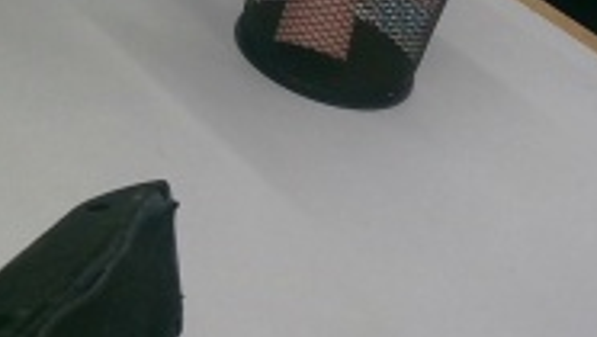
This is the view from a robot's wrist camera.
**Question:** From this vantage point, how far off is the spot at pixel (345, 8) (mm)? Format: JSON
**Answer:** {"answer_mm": 267}

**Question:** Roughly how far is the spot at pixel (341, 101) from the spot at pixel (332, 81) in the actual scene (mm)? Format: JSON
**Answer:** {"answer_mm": 9}

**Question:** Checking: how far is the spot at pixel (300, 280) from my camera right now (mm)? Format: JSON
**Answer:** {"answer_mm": 208}

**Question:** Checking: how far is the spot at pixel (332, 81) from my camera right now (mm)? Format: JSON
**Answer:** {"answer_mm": 285}

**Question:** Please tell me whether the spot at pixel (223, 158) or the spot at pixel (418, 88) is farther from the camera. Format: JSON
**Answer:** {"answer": "spot at pixel (418, 88)"}

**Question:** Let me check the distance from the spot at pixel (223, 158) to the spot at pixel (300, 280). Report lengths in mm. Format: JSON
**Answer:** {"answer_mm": 57}

